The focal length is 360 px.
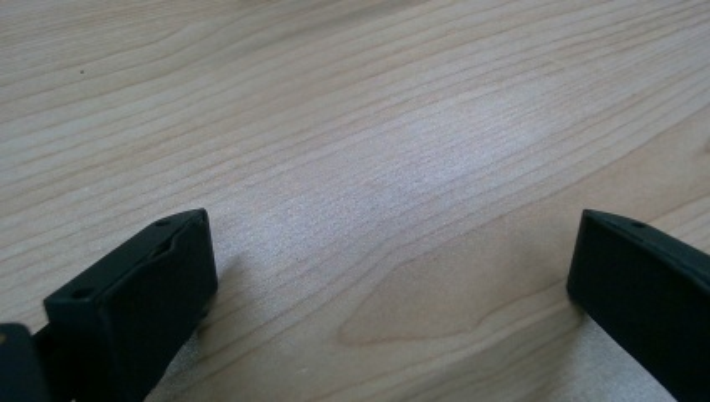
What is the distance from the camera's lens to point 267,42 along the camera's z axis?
138mm

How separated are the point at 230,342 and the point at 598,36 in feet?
0.549

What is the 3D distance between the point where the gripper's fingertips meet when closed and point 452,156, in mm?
30

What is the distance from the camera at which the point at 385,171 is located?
112mm

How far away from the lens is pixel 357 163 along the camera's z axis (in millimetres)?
113

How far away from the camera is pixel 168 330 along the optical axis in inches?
2.68

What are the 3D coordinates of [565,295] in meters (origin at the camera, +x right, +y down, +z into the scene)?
(0.055, 0.025, 0.095)

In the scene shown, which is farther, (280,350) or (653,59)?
(653,59)

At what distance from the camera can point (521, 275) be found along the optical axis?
97 mm

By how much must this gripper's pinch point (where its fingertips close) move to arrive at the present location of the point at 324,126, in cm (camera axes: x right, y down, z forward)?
(-2.0, -3.2, 0.6)

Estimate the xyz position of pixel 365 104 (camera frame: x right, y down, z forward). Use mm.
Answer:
(4, -33, 124)

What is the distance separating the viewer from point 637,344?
6.8 centimetres

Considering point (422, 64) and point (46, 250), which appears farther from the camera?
point (422, 64)

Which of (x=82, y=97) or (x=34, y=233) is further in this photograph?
(x=82, y=97)

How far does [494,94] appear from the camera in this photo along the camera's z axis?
0.126 metres

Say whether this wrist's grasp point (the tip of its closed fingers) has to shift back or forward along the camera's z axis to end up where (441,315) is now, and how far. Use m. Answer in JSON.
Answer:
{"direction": "back", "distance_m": 0.021}

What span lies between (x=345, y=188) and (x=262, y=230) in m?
0.027

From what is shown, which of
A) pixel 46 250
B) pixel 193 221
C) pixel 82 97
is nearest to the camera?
pixel 193 221

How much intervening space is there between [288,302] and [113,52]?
0.385 ft

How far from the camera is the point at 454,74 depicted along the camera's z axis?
13.0 cm

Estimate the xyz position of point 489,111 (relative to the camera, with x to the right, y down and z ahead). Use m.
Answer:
(0.045, -0.031, 0.123)

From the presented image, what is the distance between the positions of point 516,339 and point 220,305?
76 millimetres

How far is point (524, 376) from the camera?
86 millimetres

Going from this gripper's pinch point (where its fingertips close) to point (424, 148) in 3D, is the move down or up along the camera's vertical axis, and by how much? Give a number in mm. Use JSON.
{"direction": "up", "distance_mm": 24}

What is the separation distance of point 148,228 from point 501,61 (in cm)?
12.7

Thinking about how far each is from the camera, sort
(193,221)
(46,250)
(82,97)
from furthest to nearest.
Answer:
(82,97)
(46,250)
(193,221)

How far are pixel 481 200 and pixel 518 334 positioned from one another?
0.038m
